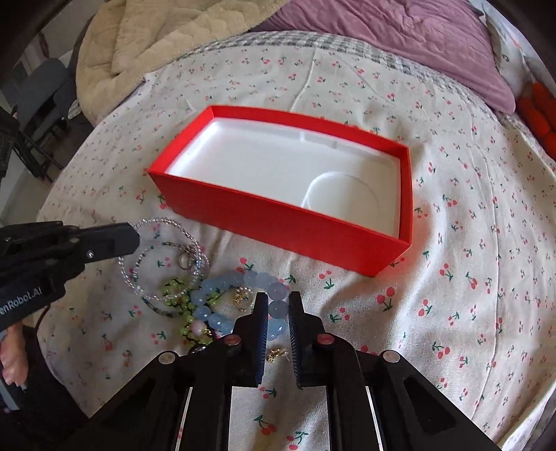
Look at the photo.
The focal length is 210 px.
the spot at [255, 158] camera distance:
136mm
range to the spot at [207, 195]:
119mm
the spot at [303, 86]/the spot at [140, 335] closer to camera:
the spot at [140, 335]
